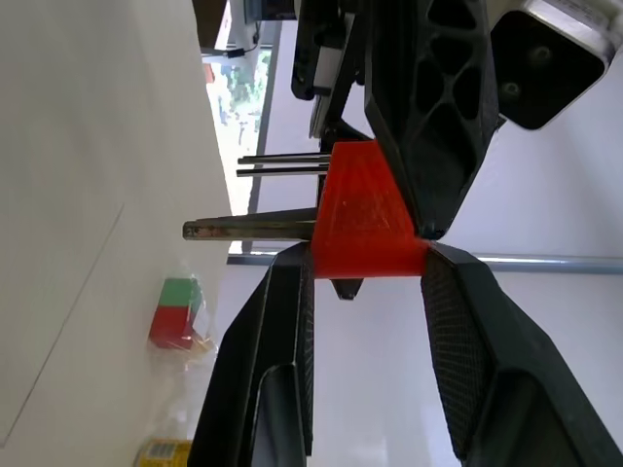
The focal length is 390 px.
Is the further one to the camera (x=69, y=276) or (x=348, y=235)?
(x=69, y=276)

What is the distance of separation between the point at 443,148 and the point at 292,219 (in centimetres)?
5.4

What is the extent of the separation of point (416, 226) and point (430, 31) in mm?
35

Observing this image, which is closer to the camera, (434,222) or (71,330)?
(434,222)

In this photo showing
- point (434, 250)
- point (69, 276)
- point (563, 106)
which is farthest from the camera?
point (69, 276)

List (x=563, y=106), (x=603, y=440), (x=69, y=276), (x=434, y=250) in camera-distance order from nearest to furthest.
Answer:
(x=603, y=440)
(x=434, y=250)
(x=563, y=106)
(x=69, y=276)

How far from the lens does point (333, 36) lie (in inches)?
5.23

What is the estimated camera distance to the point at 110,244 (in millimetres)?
347

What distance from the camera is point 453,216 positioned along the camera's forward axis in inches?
2.91

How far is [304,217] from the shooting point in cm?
11.7

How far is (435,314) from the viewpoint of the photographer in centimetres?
8.5

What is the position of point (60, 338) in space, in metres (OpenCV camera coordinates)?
(-0.180, 0.077, 0.281)

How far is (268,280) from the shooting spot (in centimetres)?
7.6

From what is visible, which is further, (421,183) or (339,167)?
(339,167)

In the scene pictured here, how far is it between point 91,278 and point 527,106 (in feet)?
1.07

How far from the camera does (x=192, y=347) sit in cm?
46.7

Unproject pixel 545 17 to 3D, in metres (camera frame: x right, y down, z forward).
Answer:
(0.071, -0.063, 0.112)

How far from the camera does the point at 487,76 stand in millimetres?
72

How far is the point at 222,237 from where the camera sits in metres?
0.12

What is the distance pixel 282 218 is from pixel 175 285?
37.6 cm

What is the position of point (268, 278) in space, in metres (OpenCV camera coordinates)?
(-0.007, 0.009, 0.076)

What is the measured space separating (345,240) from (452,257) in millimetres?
27

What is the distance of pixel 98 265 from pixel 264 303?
12.24 inches
